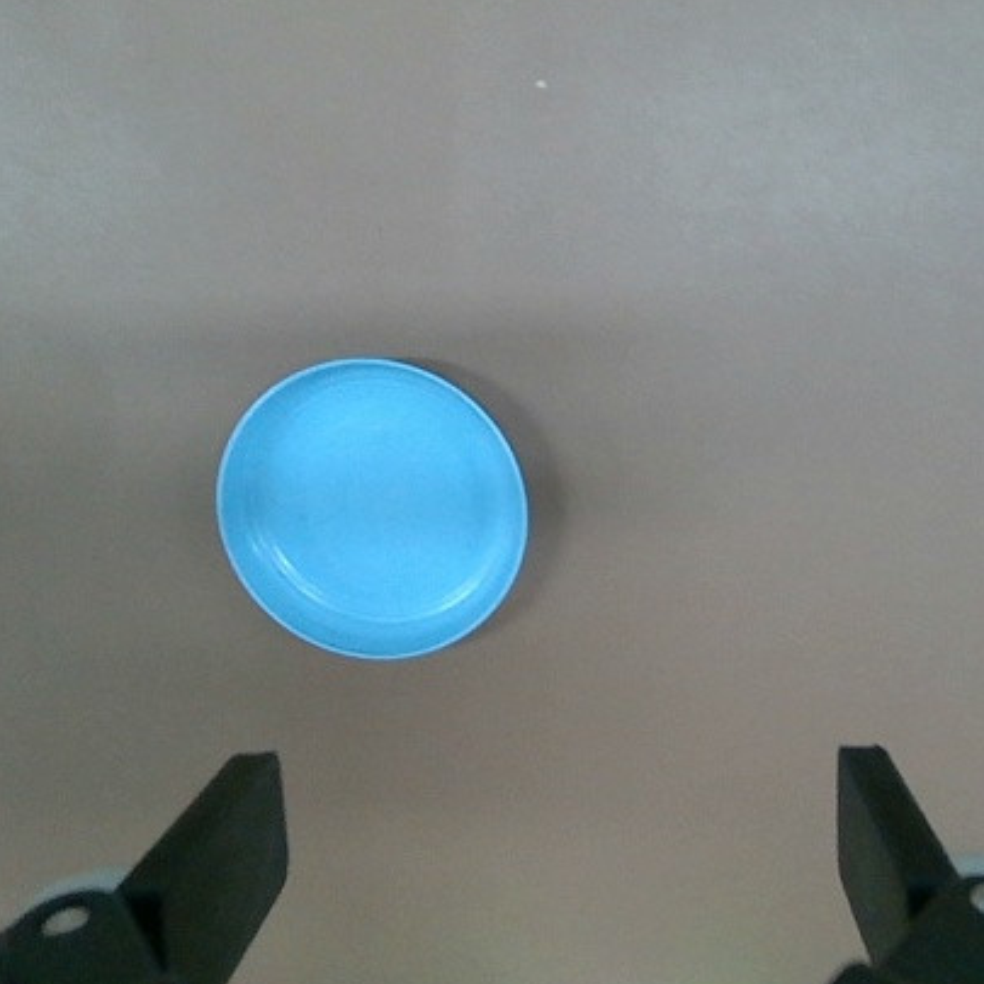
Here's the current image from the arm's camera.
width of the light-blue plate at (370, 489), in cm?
19.6 cm
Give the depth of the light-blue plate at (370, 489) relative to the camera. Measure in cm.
60.7 cm
